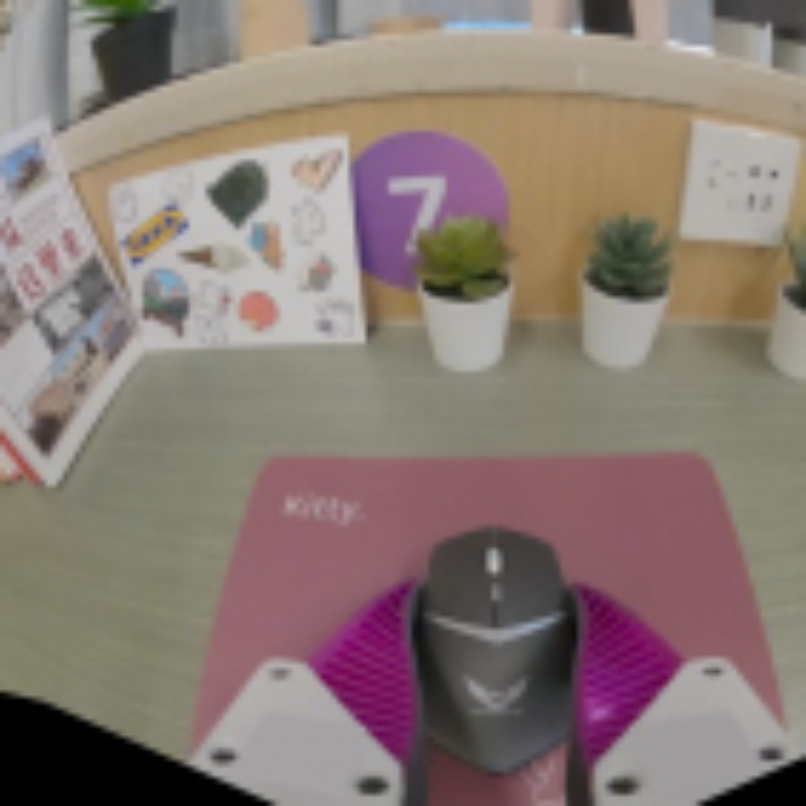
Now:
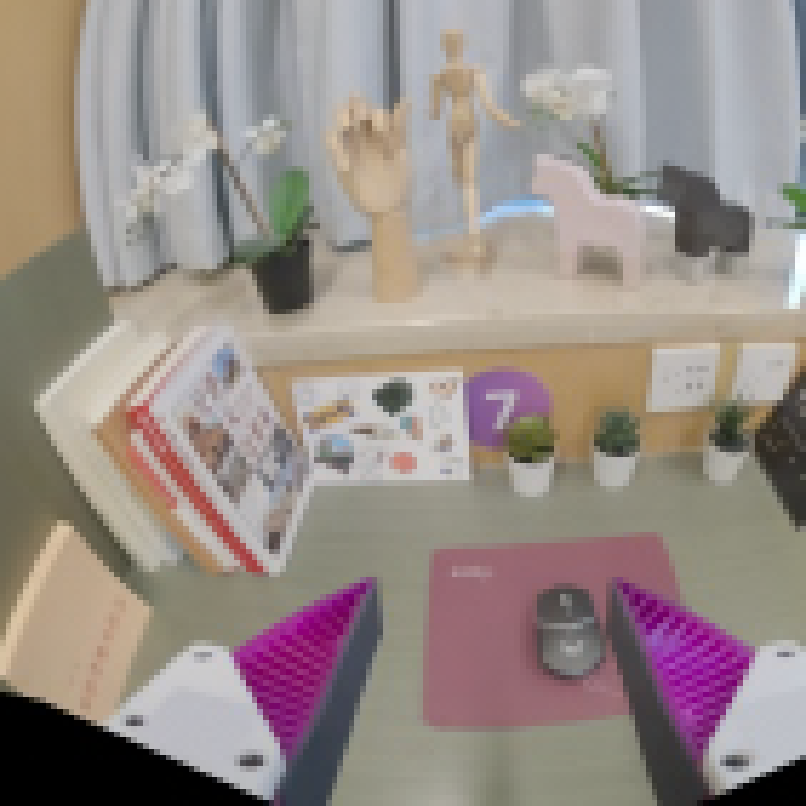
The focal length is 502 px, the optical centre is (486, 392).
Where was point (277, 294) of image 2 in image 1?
[118, 77]
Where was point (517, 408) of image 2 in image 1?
[444, 209]
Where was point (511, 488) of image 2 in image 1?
[432, 358]
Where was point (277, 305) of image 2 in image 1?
[117, 92]
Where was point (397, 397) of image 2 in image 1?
[244, 192]
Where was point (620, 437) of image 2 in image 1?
[632, 266]
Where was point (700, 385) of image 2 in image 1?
[767, 204]
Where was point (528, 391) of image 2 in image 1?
[465, 178]
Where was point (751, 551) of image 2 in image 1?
out of view
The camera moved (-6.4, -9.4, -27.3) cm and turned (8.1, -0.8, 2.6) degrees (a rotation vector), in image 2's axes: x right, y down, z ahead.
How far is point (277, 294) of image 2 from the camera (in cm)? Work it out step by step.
Same point in image 1: (118, 77)
Lens distortion: too large to triangulate
Estimated depth ≈ 57.5 cm
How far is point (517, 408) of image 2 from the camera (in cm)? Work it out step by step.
Same point in image 1: (444, 209)
Lens distortion: too large to triangulate
Estimated depth ≈ 61.0 cm
